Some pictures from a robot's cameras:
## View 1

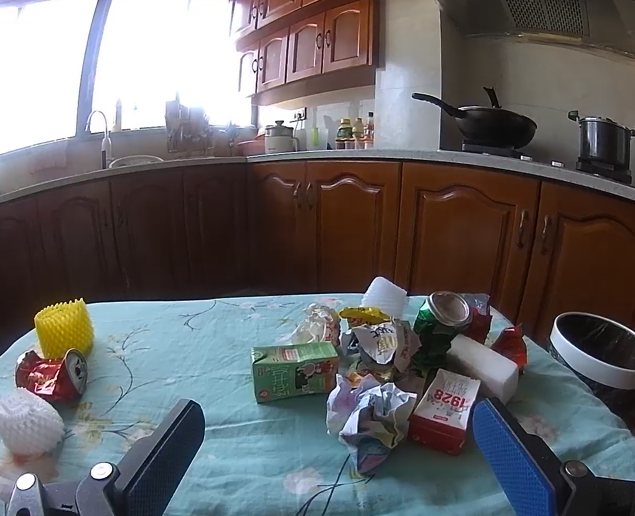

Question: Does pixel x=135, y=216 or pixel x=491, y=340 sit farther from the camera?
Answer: pixel x=135, y=216

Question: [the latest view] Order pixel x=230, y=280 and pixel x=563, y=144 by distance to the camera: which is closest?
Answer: pixel x=563, y=144

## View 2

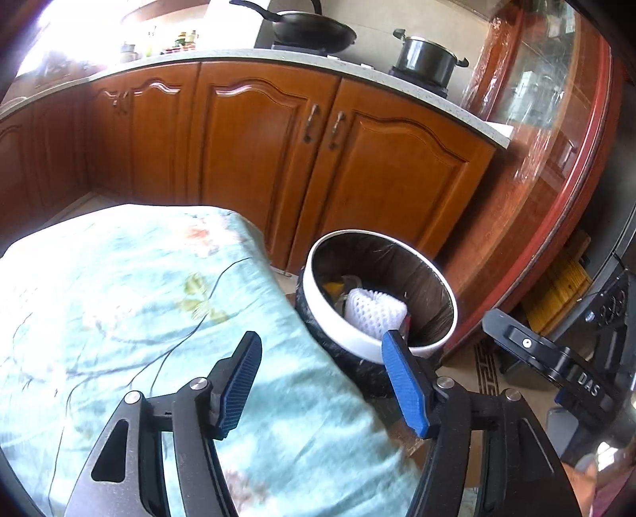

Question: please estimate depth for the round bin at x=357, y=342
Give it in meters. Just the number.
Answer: 0.20

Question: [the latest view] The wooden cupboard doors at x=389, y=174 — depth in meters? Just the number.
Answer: 0.61

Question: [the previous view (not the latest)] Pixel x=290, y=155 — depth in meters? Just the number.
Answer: 1.40

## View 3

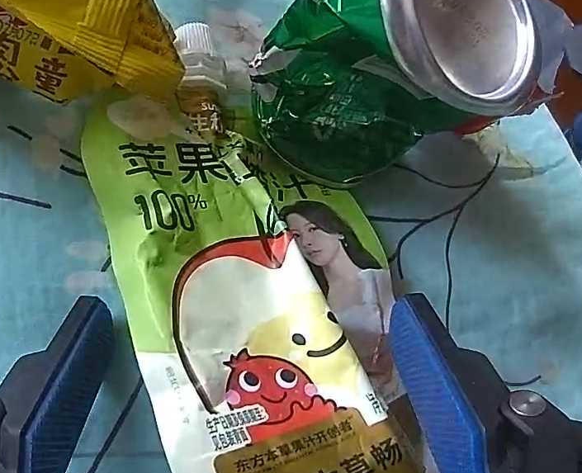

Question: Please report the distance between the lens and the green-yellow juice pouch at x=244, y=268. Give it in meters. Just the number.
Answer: 0.12

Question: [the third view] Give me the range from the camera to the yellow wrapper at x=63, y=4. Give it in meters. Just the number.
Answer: 0.10

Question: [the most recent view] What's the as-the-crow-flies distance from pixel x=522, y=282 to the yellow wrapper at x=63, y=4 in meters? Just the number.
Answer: 0.19

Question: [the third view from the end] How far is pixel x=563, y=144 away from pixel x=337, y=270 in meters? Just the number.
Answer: 1.17

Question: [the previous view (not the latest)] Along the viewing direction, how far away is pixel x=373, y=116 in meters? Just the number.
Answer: 0.52

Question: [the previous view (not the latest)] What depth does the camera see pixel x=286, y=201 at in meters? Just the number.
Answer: 0.73

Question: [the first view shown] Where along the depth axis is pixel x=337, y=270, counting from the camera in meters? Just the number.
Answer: 1.33

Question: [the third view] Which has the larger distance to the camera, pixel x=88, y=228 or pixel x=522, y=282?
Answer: pixel x=522, y=282

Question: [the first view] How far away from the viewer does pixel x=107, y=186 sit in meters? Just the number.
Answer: 1.17

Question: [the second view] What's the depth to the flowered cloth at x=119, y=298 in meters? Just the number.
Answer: 0.18

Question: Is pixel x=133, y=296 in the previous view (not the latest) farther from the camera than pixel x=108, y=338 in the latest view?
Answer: yes

